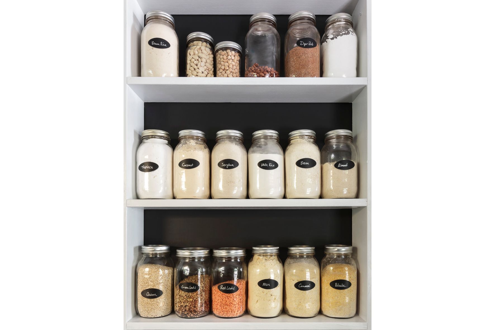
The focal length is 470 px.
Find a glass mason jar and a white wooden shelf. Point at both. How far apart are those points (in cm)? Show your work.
Glass mason jar: pixel (154, 282), depth ≈ 139.9 cm
White wooden shelf: pixel (246, 88), depth ≈ 145.3 cm
Difference across the image ≈ 65.1 cm
Depth difference = 145.3 - 139.9 = 5.4 cm
Distance = sqrt(difference across the image^2 + depth difference^2) = sqrt(65.1^2 + 5.4^2) = 65.3 cm
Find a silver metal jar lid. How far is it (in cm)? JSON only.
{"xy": [192, 252], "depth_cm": 142.4}
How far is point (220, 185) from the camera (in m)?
1.406
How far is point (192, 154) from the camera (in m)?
1.413
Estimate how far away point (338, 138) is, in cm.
146.9
